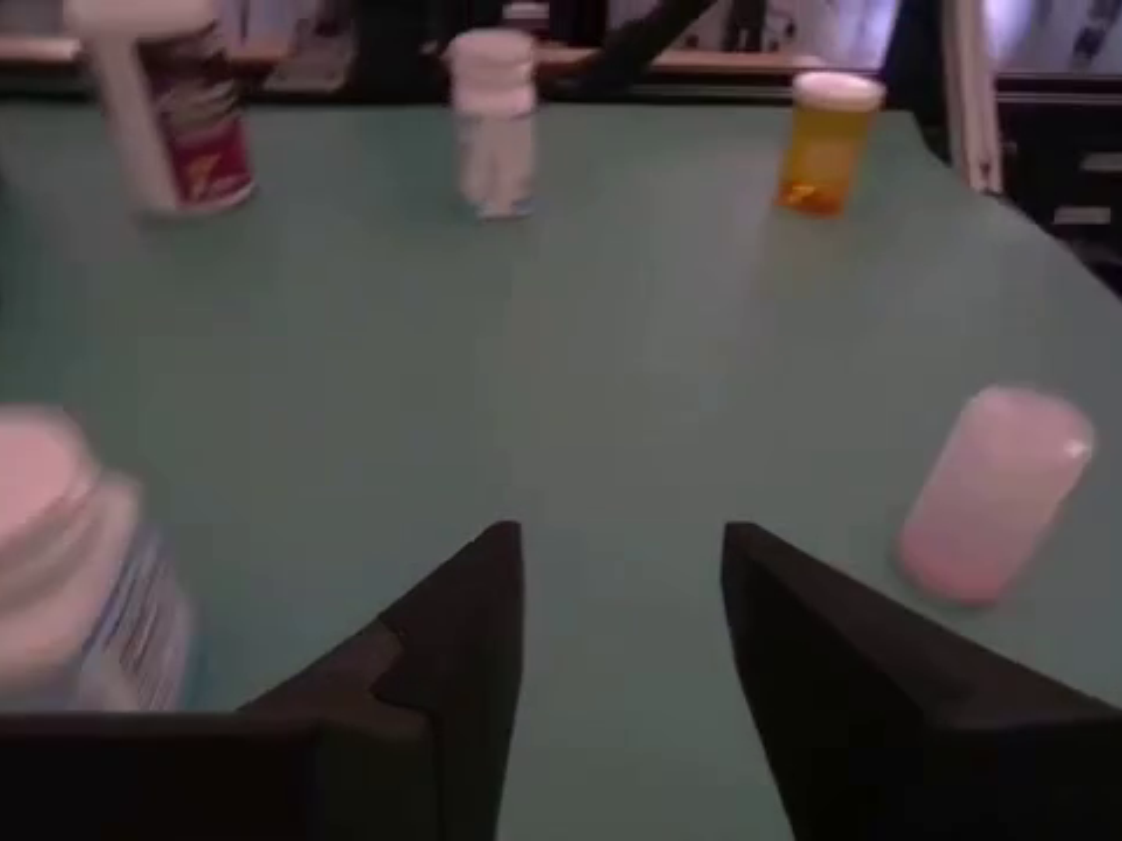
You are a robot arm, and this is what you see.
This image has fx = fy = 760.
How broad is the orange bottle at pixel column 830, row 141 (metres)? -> Close to 0.039 meters.
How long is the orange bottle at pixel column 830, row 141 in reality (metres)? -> I'd put the orange bottle at pixel column 830, row 141 at 0.073 meters.
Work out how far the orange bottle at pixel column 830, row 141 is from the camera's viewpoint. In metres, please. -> About 0.394 meters from the camera.
